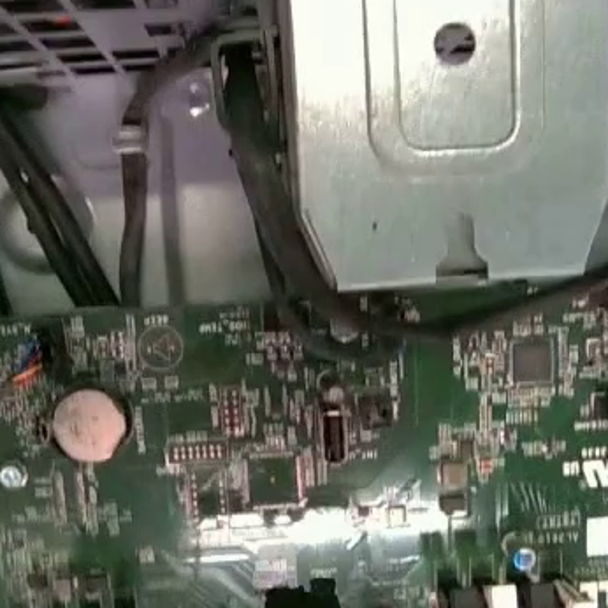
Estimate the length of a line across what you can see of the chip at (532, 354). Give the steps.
Real size: about 1.3 cm
Edges: (532, 338), (532, 383)
Apparent size = 383 - 338 = 45 px
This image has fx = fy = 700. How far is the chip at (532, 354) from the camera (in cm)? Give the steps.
Depth = focal length * real size / apparent size = 700 * 1.3 / 45 = 20.2 cm
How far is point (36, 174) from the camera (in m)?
0.190
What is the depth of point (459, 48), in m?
0.104
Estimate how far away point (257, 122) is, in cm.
11.7
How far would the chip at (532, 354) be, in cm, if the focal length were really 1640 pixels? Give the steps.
Depth = focal length * real size / apparent size = 1640 * 1.3 / 45 = 47.4 cm
